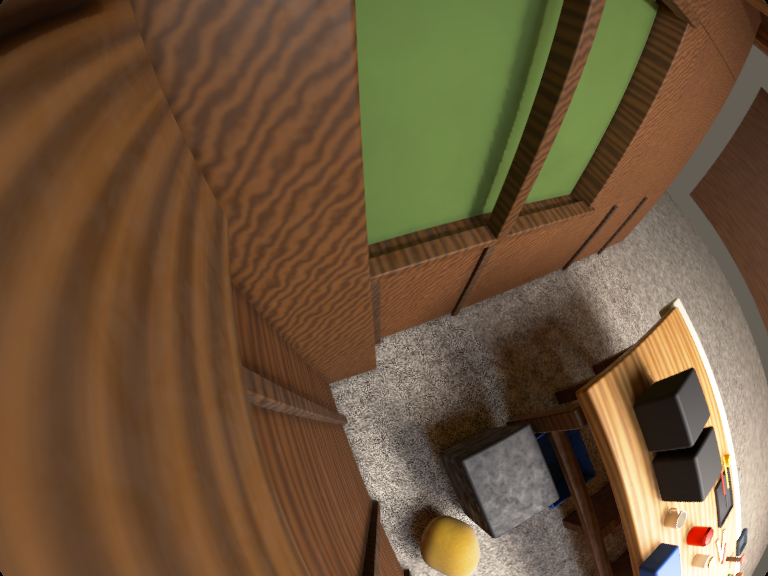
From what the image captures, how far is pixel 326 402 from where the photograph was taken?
1.41m

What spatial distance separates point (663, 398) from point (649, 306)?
2.23 meters

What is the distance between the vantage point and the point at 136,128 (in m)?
0.14

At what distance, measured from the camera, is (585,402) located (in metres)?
0.90

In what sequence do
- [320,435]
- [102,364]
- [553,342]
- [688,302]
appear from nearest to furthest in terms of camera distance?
[102,364] → [320,435] → [553,342] → [688,302]

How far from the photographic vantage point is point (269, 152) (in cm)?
38.4

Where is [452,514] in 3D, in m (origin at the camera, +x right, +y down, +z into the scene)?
(0.432, 1.429, 1.387)

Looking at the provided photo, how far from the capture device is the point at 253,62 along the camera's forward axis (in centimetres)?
25.6

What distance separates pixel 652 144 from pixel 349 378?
2.45m

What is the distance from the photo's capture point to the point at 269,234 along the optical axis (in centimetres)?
53.3

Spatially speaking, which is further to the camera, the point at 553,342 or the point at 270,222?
the point at 553,342

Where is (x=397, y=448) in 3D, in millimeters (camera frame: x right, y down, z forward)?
(85, 1007, 1613)

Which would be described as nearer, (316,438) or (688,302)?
(316,438)

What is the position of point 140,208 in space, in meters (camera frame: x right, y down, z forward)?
(-0.178, -0.058, 0.151)

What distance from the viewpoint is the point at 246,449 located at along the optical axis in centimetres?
20.9

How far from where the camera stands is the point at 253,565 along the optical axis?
11.8 cm

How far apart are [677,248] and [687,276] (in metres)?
0.47

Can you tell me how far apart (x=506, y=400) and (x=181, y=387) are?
1997 millimetres

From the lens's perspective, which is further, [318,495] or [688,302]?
[688,302]

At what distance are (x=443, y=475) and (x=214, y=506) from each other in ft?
5.93

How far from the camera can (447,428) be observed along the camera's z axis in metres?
1.67

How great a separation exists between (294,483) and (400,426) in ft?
4.27

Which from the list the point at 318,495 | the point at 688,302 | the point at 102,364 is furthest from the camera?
the point at 688,302
